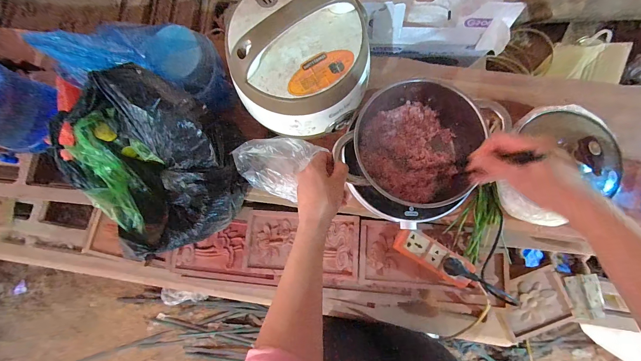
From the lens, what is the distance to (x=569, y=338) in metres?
1.181

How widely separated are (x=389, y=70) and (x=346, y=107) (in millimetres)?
247

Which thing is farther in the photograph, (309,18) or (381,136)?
(381,136)

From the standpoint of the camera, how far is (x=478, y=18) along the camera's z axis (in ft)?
1.764

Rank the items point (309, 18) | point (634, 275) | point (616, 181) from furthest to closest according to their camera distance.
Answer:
point (616, 181)
point (309, 18)
point (634, 275)

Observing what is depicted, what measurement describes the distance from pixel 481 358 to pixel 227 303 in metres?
1.161

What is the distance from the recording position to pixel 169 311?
1349 mm

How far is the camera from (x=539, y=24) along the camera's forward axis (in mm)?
1373

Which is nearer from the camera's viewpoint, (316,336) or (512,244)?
(316,336)

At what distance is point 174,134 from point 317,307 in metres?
0.355

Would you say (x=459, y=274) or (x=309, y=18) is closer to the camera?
(x=309, y=18)

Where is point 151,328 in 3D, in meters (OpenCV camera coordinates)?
(-0.806, 0.706, 1.333)

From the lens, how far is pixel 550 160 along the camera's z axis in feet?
1.022

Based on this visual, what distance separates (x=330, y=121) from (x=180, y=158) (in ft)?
0.870

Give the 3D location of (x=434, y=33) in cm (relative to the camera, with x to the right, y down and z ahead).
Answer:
(23.6, -30.4, 57.7)

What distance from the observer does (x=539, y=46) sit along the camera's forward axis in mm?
1363

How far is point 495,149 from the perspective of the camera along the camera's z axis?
349 millimetres

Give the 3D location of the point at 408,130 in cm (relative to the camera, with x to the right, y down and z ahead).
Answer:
(16.8, -9.4, 52.9)

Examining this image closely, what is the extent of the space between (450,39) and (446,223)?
39.1cm

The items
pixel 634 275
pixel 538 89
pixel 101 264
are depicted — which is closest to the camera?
pixel 634 275

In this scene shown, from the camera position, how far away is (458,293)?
2.049 feet

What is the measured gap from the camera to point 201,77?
58.9 centimetres

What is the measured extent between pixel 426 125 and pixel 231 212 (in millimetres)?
434
